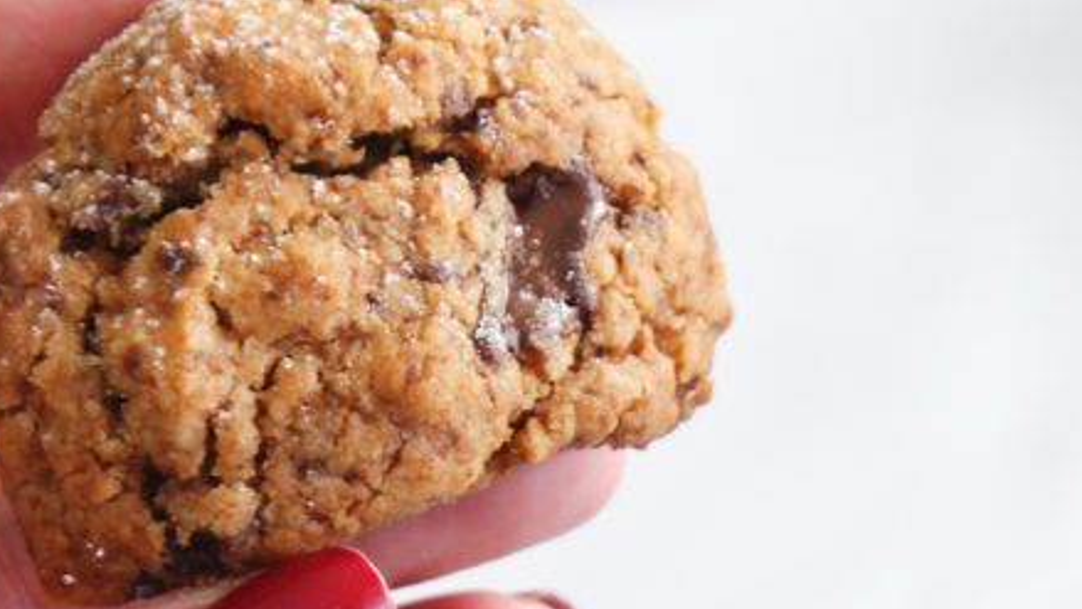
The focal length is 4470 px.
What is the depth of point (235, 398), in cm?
31.4
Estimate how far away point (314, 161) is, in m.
0.321
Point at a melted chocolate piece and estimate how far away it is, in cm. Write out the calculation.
Position in the image: (550, 252)
Opposite edges: (538, 343), (560, 168)
Apparent span = √((560 - 538)² + (343 - 168)²) = 176 px
Physical span ≈ 1.3 cm
Depth = focal length · physical span / apparent span = 4470 · 1.3 / 176 = 33.0 cm
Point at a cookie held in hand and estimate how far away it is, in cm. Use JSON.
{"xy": [329, 267], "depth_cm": 31.7}
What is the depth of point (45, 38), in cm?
35.8
